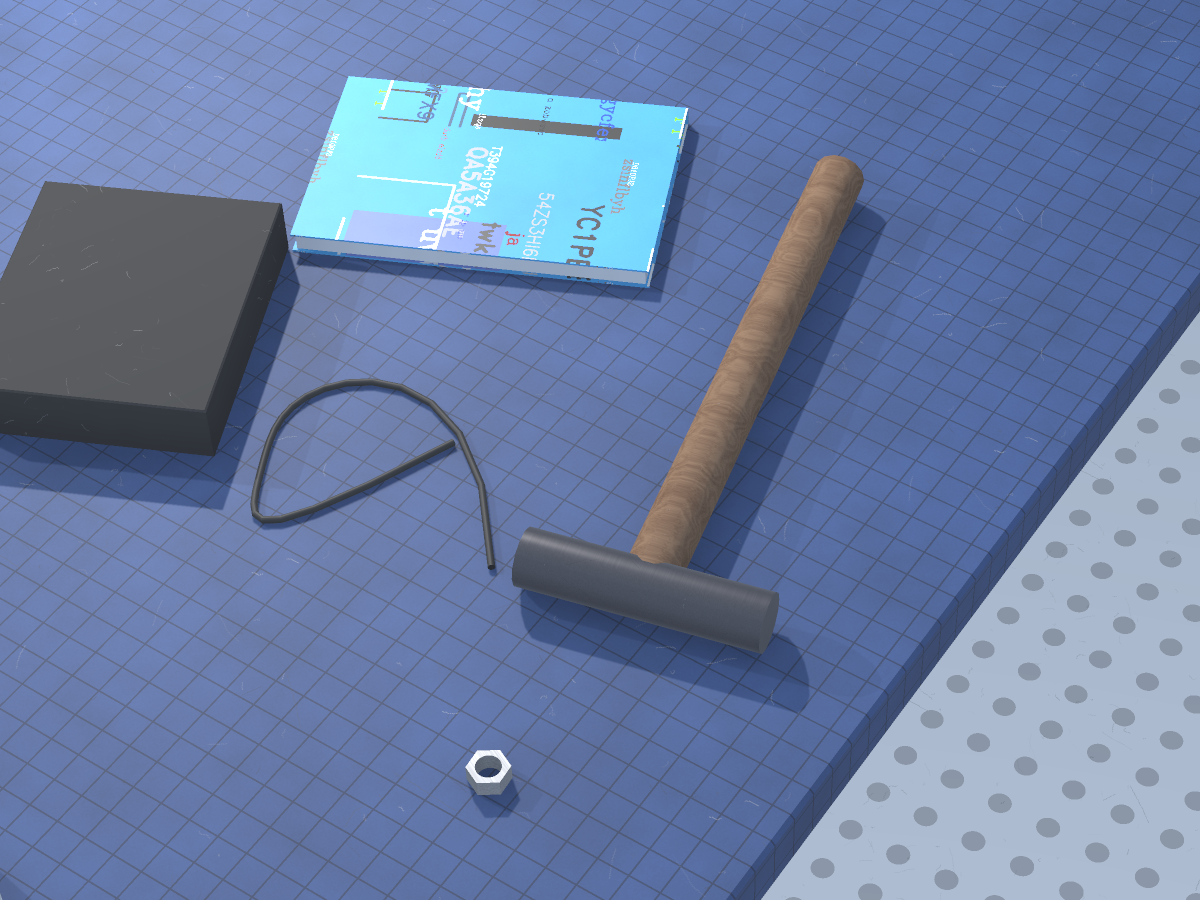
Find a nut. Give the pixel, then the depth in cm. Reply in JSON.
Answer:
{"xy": [488, 762], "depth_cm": 112.0}

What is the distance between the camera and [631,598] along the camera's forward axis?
3.789 feet

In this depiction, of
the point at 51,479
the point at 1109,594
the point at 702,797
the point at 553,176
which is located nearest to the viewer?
the point at 702,797

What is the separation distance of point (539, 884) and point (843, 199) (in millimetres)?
394

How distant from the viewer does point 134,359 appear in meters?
1.244

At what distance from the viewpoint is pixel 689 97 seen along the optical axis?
4.592ft

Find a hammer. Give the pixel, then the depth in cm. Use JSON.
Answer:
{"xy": [707, 457], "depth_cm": 120.0}

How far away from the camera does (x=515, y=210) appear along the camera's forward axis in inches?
52.40

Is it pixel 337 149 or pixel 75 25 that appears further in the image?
pixel 75 25

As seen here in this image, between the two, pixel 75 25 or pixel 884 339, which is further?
pixel 75 25

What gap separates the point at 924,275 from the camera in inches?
51.49

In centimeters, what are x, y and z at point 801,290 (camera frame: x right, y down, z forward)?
(9.3, -7.3, 127.4)

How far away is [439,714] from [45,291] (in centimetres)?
29.4

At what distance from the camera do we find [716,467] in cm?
120.0

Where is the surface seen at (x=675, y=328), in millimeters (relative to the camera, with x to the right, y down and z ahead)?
(35, -56, 1289)

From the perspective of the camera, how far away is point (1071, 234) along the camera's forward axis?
132.4 centimetres

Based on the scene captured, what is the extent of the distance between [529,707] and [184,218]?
1.041ft

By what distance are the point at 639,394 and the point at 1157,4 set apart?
384 mm

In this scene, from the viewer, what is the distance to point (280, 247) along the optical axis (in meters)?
1.318
